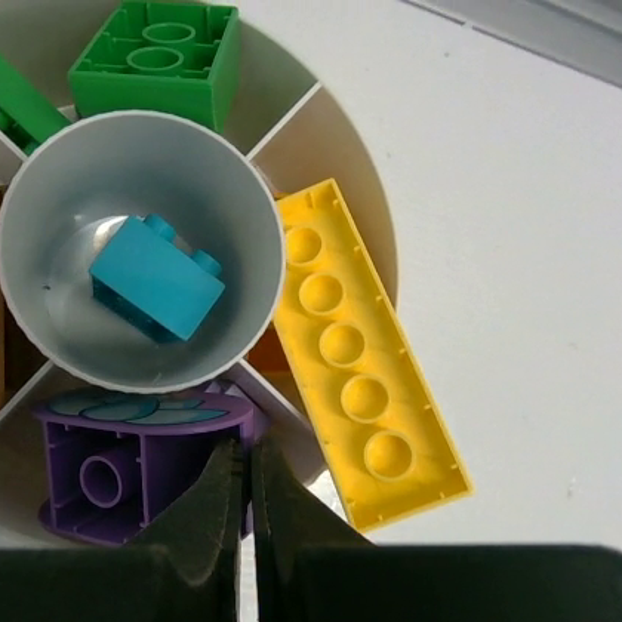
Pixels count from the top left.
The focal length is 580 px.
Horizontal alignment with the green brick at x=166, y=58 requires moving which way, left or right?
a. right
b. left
b. left

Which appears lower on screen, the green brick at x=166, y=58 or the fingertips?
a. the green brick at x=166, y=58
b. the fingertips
b. the fingertips

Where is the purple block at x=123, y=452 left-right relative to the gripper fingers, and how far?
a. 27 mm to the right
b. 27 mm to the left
b. 27 mm to the left

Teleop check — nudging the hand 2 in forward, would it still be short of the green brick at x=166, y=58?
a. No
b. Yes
b. Yes

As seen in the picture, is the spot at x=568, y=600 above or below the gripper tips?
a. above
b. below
b. below

